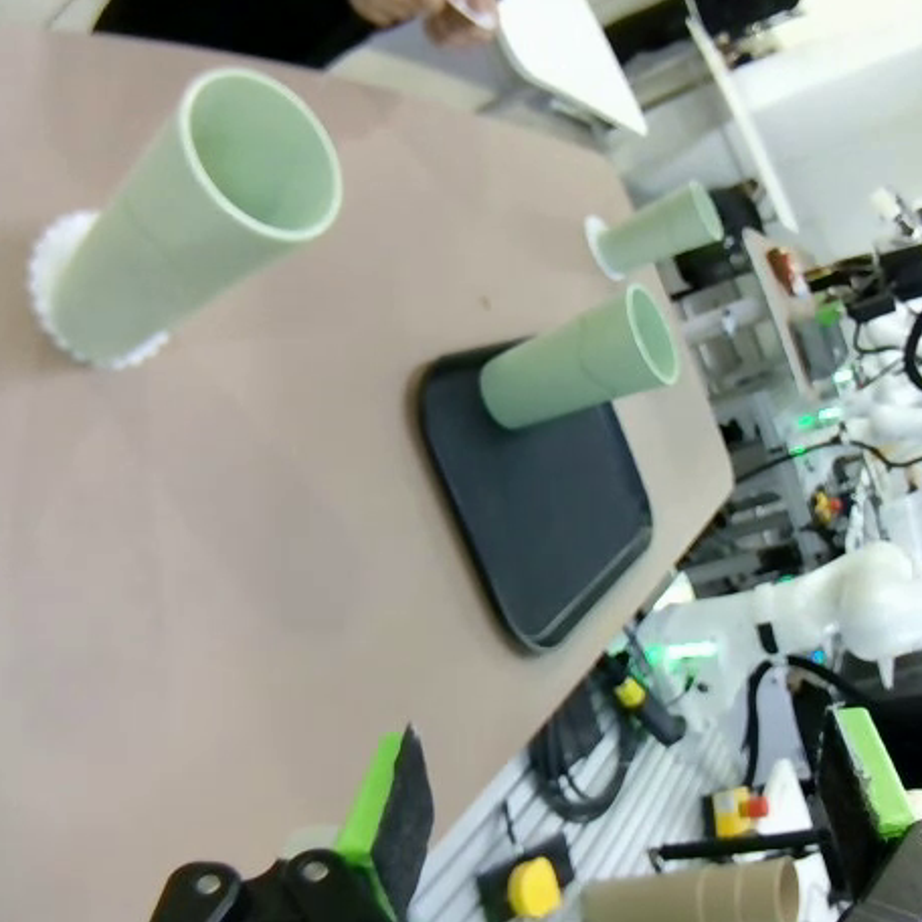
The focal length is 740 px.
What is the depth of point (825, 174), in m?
4.45
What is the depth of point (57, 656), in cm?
27.9
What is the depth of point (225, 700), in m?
0.35
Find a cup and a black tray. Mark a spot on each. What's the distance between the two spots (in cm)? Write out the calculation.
Cup: pixel (615, 350), depth ≈ 56.3 cm
Black tray: pixel (546, 498), depth ≈ 69.4 cm
Gap in the image plane ≈ 13.0 cm
Depth gap = 69.4 − 56.3 = 13.1 cm
Straight-line distance = √(gap in the image plane² + depth gap²) = √(13.0² + 13.1²) = 18.5 cm
